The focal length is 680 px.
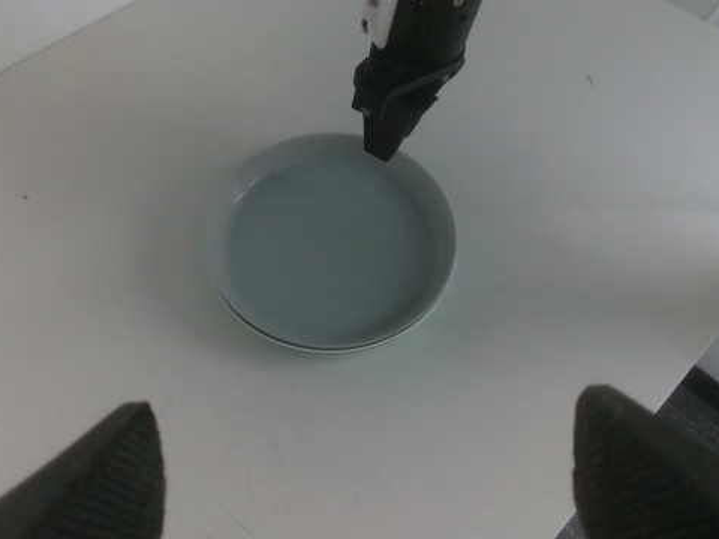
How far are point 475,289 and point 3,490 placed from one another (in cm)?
34.8

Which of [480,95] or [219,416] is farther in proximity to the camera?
[480,95]

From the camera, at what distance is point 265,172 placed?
554 millimetres

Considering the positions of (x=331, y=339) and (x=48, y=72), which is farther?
(x=48, y=72)

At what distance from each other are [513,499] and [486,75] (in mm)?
398

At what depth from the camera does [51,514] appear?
0.266 feet

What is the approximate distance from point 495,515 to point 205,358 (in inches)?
8.68

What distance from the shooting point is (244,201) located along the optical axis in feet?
1.793

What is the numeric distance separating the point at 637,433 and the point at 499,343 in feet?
1.320

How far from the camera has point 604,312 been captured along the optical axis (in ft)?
1.678

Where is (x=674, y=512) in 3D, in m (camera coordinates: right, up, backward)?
(0.040, -0.031, -0.087)

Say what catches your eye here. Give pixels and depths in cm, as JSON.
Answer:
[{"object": "pale grey-blue bowl", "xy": [327, 238], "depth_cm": 53.6}, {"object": "white bowl", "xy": [319, 345], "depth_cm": 46.9}]

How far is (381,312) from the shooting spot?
49.9cm

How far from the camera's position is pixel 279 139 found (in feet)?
1.984

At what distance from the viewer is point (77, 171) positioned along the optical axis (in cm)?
57.6

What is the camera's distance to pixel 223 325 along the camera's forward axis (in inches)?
19.54

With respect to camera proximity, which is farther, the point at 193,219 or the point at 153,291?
the point at 193,219

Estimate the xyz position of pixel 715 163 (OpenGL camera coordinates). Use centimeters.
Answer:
(30.8, 9.1, -59.5)
